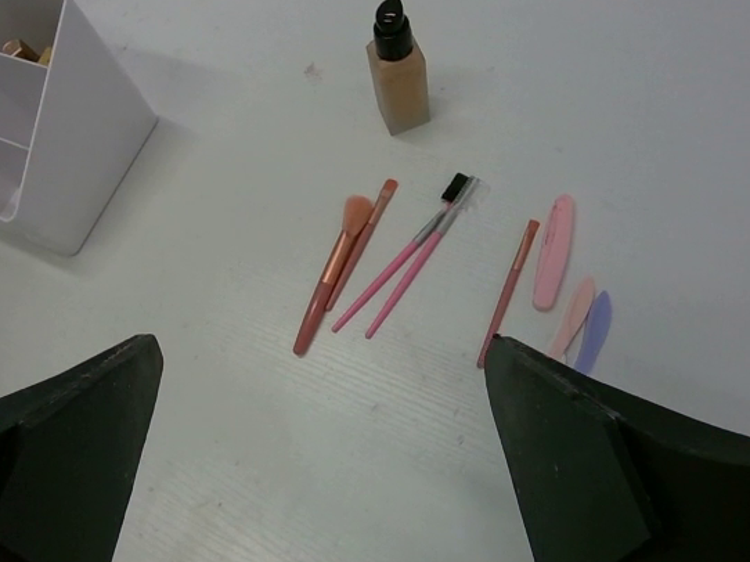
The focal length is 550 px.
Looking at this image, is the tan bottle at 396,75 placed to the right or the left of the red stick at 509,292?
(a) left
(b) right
a
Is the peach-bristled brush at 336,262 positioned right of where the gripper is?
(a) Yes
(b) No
a
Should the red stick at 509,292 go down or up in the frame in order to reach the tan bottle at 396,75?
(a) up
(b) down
a
